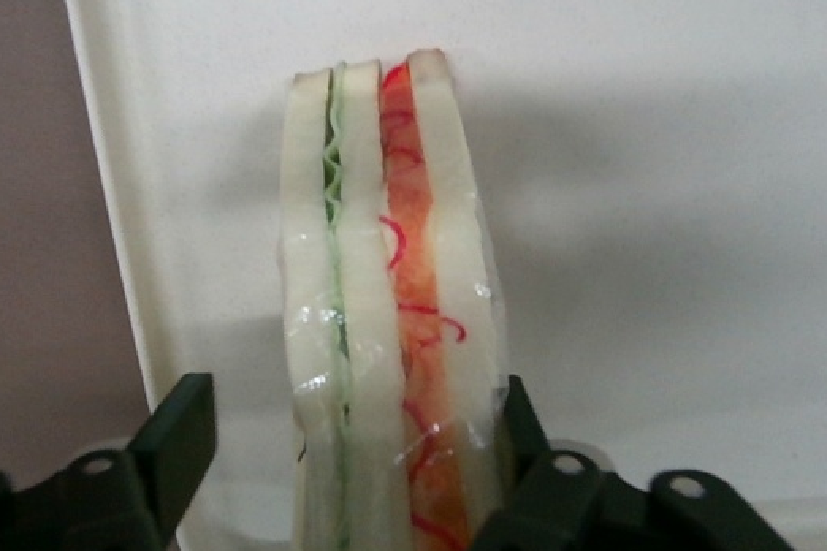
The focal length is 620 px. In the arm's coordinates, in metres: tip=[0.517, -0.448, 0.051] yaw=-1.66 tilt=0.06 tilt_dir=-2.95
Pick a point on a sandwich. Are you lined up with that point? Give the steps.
Sandwich: pixel (350, 445)
Where the gripper would land: (356, 394)
Offset right in the image ≈ 0.001 m
Offset up in the image ≈ 0.010 m, ignoring height (the point only appears below the landing spot because of the viewpoint)
Image right, in the arm's axes = (cos(yaw), sin(yaw)) = (cos(-1.66), sin(-1.66)) = (-0.089, -0.996)
Image up, in the arm's axes = (-sin(yaw), cos(yaw)) = (0.996, -0.089)
Move = offset right × image right + offset up × image up = 0.001 × (-0.089, -0.996) + 0.010 × (0.996, -0.089) = (0.010, -0.002) m
Target = tip + move = (0.517, -0.448) + (0.010, -0.002) = (0.527, -0.450) m
Distance to move = √(0.010² + (-0.002)²) = 0.010 m
Lined up (within 0.02 m)? 0.010 < 0.02, so yes
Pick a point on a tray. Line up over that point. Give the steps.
Tray: pixel (682, 48)
Where the gripper would land: (356, 394)
Offset right in the image ≈ 0.102 m
Offset up in the image ≈ 0.089 m
Image right, in the arm's axes = (cos(yaw), sin(yaw)) = (cos(-1.66), sin(-1.66)) = (-0.089, -0.996)
Image up, in the arm's axes = (-sin(yaw), cos(yaw)) = (0.996, -0.089)
Move = offset right × image right + offset up × image up = 0.102 × (-0.089, -0.996) + 0.089 × (0.996, -0.089) = (0.080, -0.110) m
Target = tip + move = (0.517, -0.448) + (0.080, -0.110) = (0.597, -0.558) m
Distance to move = √(0.080² + (-0.110)²) = 0.136 m
Lined up to begin with (within 0.02 m)? 0.136 ≥ 0.02, so no
